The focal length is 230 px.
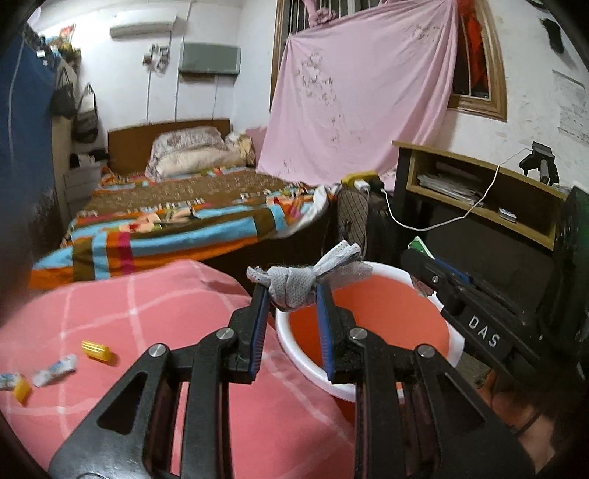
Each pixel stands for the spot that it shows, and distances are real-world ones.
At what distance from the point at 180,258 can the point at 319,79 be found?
4.600ft

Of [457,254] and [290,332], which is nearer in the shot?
[290,332]

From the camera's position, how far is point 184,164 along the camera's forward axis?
5.685 ft

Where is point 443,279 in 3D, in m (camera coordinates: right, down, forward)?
(0.095, 0.028, 0.116)

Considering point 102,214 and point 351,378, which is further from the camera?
point 102,214

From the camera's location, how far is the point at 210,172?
5.868ft

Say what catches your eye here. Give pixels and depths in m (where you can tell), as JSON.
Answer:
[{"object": "bed", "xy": [184, 214]}, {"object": "crumpled grey-white wrapper", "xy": [295, 282], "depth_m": 0.111}, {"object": "pink checked cloth", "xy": [166, 313], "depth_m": 0.196}, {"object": "white wrapper", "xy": [55, 370]}, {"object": "shelf desk", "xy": [479, 184], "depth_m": 0.527}]

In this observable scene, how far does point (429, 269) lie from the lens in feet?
0.429

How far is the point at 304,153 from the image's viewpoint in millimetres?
1504

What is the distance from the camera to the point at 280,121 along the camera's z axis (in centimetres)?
164.7

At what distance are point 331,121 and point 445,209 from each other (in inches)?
38.33

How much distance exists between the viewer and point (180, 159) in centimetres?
173.5

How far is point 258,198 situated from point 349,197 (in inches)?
16.71

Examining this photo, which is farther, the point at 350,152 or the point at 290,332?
the point at 350,152

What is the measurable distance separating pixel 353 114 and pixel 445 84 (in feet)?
1.898

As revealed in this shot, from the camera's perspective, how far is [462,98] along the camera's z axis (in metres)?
0.626

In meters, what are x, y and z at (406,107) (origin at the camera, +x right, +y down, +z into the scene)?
(0.558, -0.612, 0.854)

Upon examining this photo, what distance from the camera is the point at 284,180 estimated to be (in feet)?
4.956
